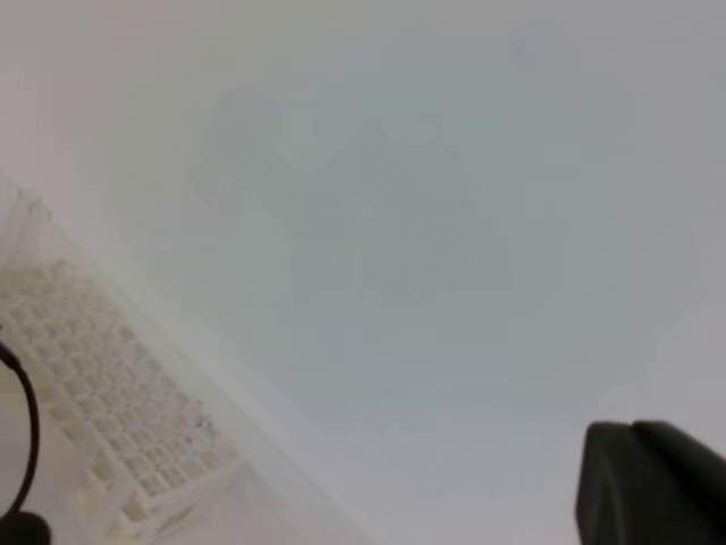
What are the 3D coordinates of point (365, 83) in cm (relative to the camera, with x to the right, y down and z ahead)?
(1.1, -15.8, 52.4)

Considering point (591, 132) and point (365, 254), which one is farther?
point (365, 254)

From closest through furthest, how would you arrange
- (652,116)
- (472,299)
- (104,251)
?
(652,116) < (472,299) < (104,251)

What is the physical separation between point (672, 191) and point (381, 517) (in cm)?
39.8

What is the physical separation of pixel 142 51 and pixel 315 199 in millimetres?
208

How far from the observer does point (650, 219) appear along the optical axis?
46.6 centimetres

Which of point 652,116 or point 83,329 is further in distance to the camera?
point 83,329

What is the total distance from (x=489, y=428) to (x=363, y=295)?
157mm

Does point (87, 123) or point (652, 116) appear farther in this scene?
point (87, 123)

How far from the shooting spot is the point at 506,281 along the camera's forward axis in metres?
0.536

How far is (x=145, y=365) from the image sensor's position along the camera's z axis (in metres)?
0.576

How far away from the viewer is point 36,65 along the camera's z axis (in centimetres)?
68.6

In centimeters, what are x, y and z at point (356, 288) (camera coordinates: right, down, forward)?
(0.5, -0.3, 60.2)

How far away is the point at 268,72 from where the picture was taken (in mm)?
561

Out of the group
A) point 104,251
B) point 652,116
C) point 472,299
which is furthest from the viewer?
point 104,251

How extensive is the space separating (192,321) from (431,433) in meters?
0.262

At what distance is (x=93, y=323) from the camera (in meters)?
0.589

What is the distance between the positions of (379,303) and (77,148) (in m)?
0.346

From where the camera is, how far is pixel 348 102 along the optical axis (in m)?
0.536

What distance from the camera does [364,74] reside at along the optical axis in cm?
52.2

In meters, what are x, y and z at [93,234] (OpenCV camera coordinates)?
(-0.264, -0.060, 0.713)

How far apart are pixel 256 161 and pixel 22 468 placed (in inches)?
11.88

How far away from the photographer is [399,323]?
597 mm
